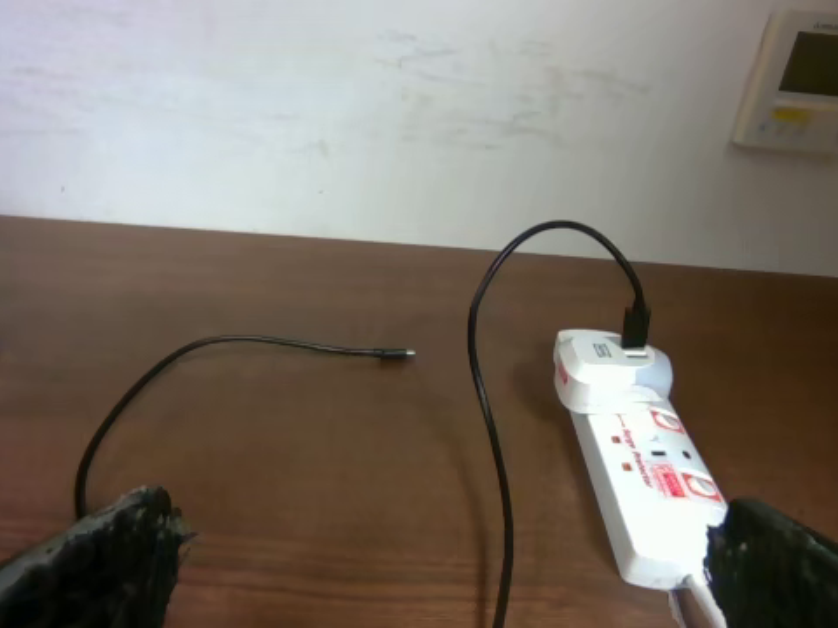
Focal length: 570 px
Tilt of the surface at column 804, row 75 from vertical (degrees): 1
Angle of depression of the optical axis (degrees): 30
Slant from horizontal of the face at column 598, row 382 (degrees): 69
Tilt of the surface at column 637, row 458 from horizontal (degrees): 2
